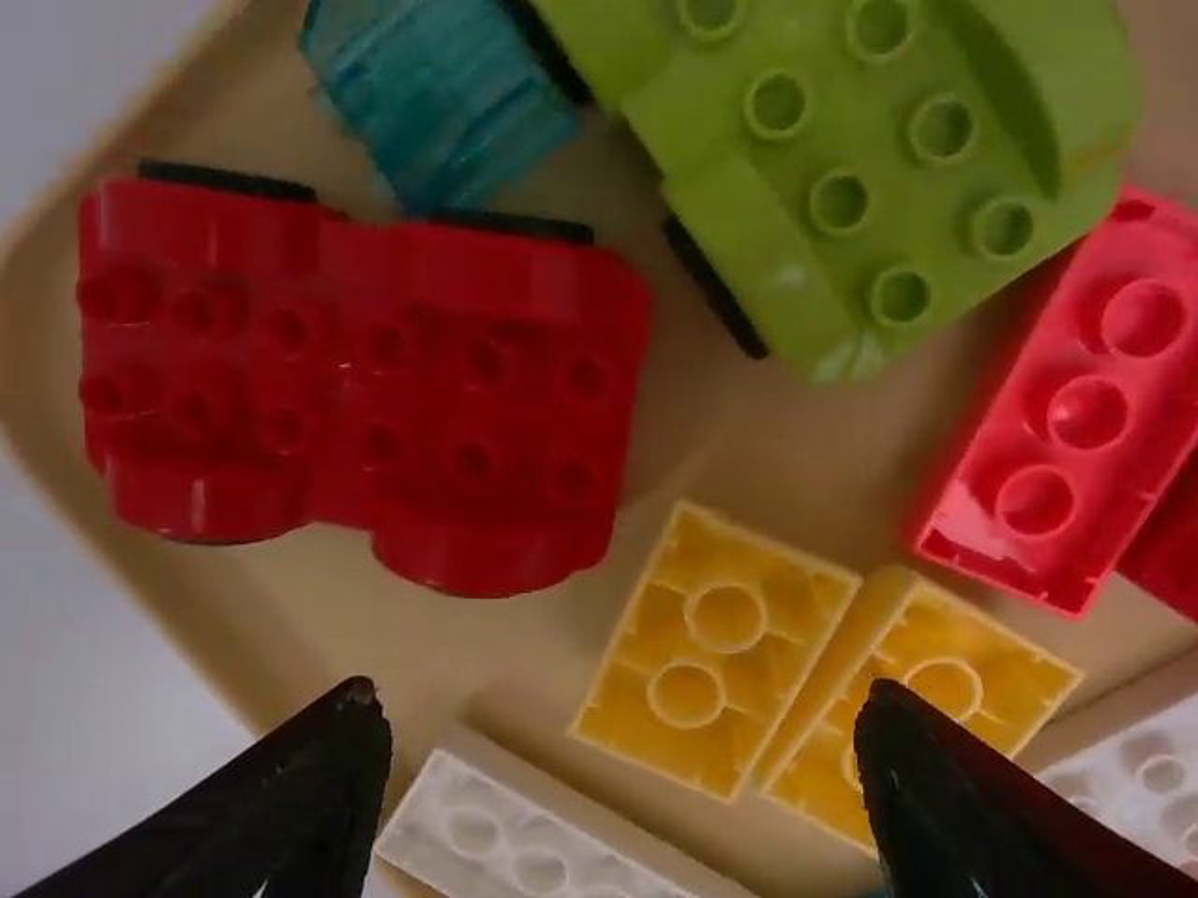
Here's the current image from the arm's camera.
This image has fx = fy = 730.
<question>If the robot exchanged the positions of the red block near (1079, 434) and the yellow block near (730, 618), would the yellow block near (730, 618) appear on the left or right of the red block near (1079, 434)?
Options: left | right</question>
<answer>right</answer>
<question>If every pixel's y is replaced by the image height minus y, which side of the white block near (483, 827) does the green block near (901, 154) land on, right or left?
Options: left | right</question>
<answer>right</answer>
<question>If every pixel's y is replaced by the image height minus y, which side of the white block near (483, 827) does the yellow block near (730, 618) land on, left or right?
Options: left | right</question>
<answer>right</answer>
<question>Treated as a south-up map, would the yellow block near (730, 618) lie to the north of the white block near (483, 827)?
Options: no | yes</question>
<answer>no</answer>
